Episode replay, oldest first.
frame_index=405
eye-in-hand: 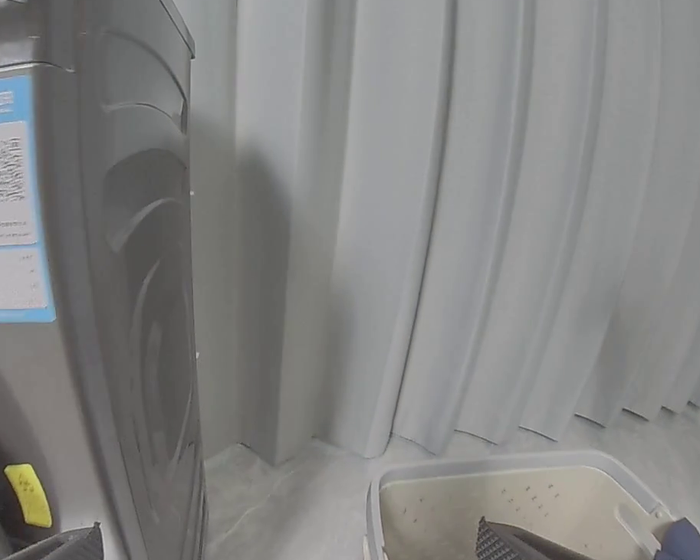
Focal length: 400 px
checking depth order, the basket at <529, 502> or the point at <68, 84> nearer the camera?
point at <68, 84>
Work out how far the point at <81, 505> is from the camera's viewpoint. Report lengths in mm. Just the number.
183
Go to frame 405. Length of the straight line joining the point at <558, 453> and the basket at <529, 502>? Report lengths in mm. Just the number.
83
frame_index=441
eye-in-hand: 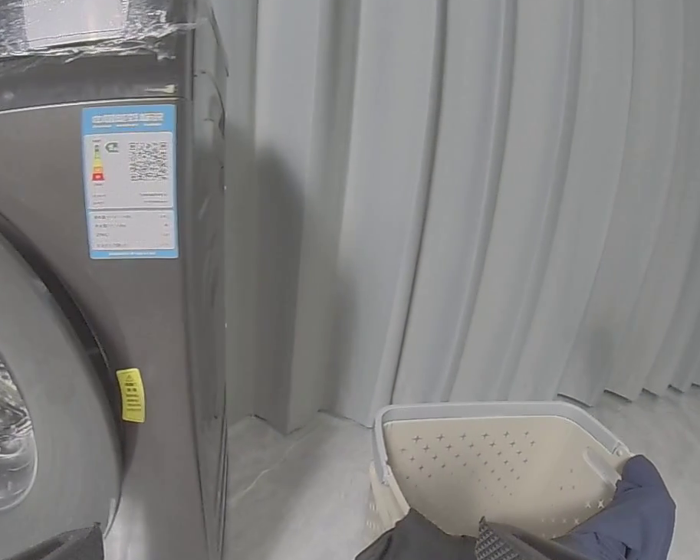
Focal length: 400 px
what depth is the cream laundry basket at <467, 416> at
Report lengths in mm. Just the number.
595
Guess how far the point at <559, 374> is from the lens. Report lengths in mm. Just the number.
1139
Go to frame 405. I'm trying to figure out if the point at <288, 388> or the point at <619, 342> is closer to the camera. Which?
point at <288, 388>
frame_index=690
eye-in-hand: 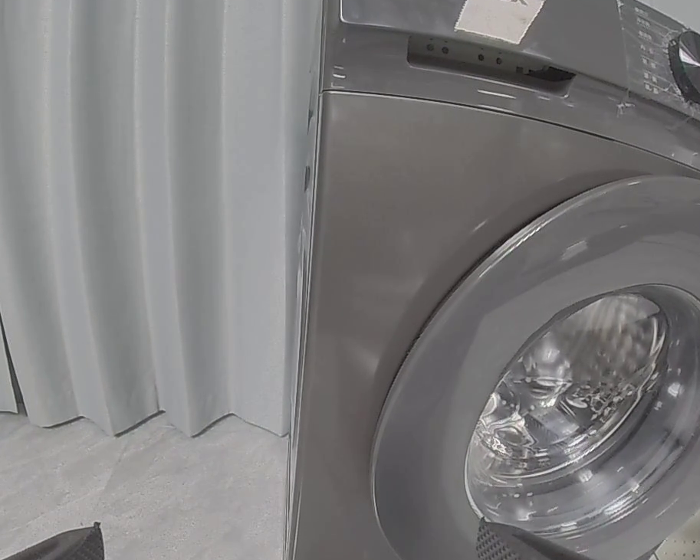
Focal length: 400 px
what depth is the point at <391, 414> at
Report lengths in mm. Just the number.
291
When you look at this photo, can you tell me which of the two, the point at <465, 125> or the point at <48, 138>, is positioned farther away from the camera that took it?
point at <48, 138>
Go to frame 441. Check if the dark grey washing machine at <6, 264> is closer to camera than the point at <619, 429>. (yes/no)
Yes.
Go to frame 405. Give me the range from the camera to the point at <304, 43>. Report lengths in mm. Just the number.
607
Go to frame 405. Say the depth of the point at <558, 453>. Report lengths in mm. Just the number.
497
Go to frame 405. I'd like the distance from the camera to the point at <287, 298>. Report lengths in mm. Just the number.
732
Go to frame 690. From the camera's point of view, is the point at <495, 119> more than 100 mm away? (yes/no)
Yes.
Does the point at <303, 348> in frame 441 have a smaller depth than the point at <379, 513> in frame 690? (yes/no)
No.
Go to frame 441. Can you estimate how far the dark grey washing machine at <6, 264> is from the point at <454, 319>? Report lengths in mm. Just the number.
934
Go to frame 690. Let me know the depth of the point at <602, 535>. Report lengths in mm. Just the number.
385
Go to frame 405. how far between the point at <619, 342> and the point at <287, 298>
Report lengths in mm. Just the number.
989
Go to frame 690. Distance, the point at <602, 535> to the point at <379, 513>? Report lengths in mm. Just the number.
302
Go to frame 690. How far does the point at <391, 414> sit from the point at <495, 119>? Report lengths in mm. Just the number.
222
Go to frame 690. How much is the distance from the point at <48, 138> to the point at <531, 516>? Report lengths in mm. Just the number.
1036
